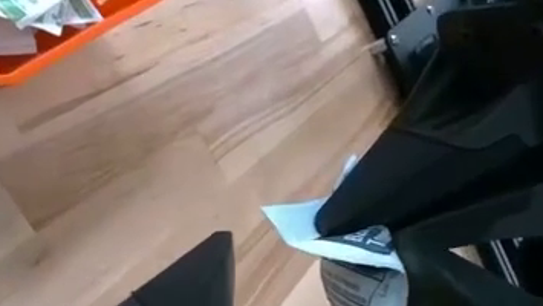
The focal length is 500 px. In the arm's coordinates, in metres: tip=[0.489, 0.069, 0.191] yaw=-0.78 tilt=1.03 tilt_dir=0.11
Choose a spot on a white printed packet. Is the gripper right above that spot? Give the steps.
White printed packet: at (366, 303)
Where the gripper would land: (321, 259)
Offset right in the picture ≈ 0.009 m
Offset up in the picture ≈ -0.009 m
Picture right, in the arm's axes = (cos(yaw), sin(yaw)) = (cos(-0.78), sin(-0.78)) = (0.711, -0.703)
Picture up, in the arm's axes = (-sin(yaw), cos(yaw)) = (0.703, 0.711)
Move = offset right · picture right + offset up · picture up = 0.009 · (0.711, -0.703) + (-0.009) · (0.703, 0.711) = (0.000, -0.013) m
New position = tip + move = (0.489, 0.069) + (0.000, -0.013) = (0.489, 0.056) m
Distance to move = √(0.000² + (-0.013)²) = 0.013 m
Lined up (within 0.02 m)? 0.013 < 0.02, so yes
